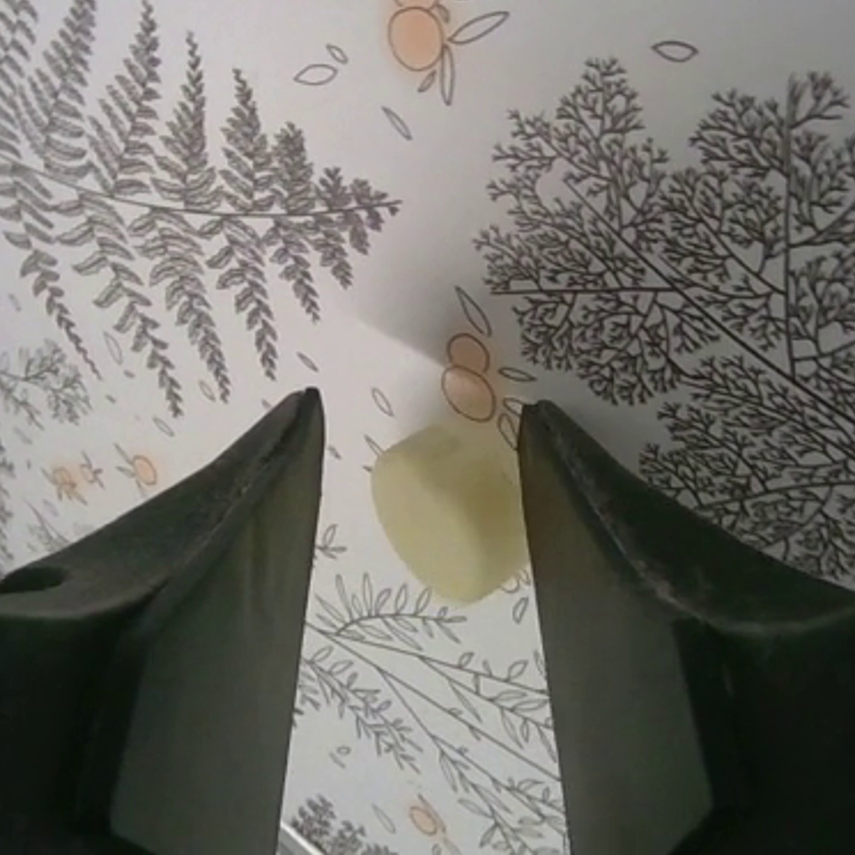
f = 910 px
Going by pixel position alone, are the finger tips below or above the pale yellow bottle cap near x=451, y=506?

In the photo, the finger tips are above the pale yellow bottle cap near x=451, y=506.

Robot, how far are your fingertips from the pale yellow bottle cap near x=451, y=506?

The fingertips are 16 millimetres from the pale yellow bottle cap near x=451, y=506.

